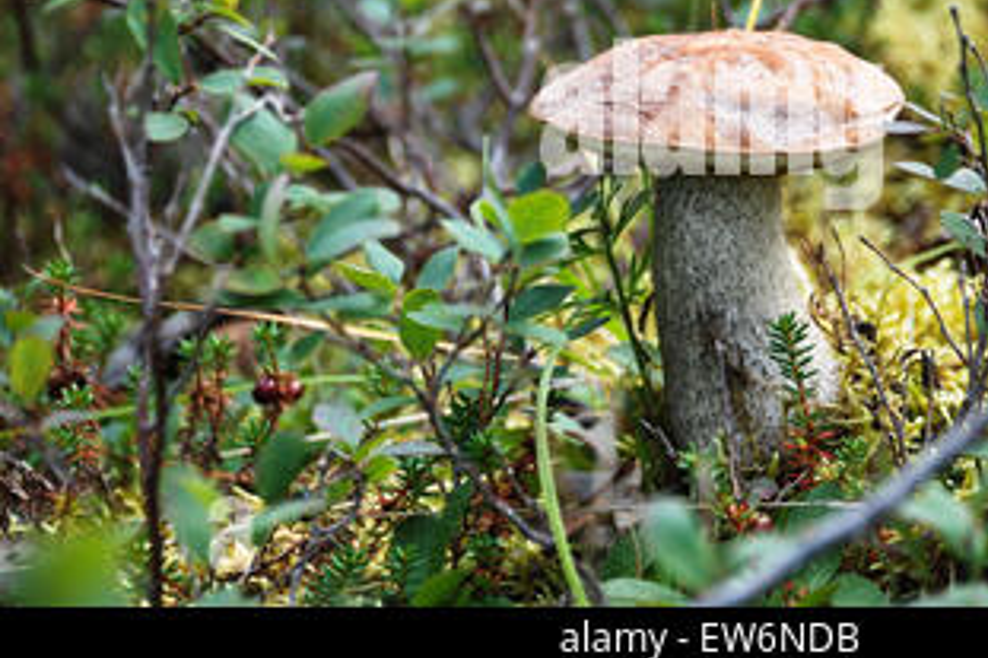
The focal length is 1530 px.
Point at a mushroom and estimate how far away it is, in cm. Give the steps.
Pixel: (722, 198)
Endpoints: (713, 33), (741, 462)
Span in the image = √((741 - 713)² + (462 - 33)²) = 430 px
Physical span ≈ 11.6 cm
Distance = focal length · physical span / span in the image = 1530 · 11.6 / 430 = 41.3 cm
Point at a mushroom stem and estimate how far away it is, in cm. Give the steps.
Pixel: (725, 309)
Endpoints: (713, 176), (741, 462)
Span in the image = √((741 - 713)² + (462 - 176)²) = 287 px
Physical span ≈ 8.3 cm
Distance = focal length · physical span / span in the image = 1530 · 8.3 / 287 = 44.2 cm
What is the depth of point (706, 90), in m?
0.395
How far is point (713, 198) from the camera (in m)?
0.434
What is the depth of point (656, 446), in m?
0.458
